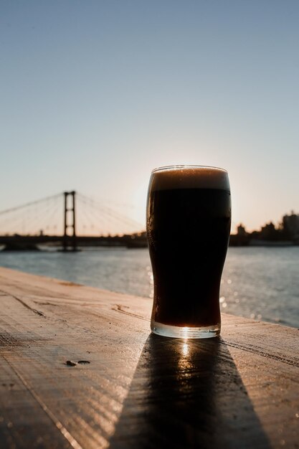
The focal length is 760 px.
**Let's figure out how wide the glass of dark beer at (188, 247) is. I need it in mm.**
69 mm

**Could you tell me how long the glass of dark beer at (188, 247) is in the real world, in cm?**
15.3 cm

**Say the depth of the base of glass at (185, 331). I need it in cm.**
65.3 cm

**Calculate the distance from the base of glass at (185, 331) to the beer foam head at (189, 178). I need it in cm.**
13.8 cm

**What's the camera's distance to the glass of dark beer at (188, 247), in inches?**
26.4 in

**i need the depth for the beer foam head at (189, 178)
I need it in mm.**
687 mm

